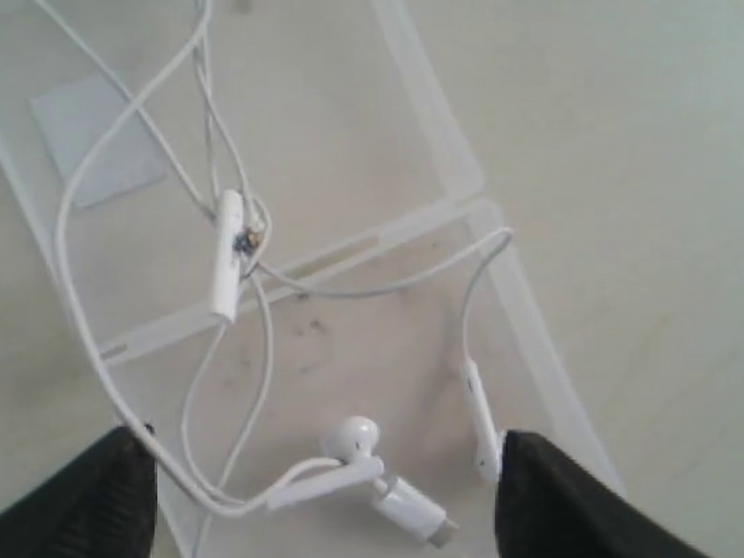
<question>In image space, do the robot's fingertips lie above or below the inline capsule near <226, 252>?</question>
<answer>below</answer>
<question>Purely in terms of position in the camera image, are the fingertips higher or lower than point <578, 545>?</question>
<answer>higher</answer>
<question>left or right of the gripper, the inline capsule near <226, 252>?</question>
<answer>left</answer>
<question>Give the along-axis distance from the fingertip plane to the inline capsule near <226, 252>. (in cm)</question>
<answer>around 4.9 cm</answer>
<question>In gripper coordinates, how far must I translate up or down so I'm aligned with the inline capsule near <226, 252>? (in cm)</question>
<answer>up 2.7 cm</answer>
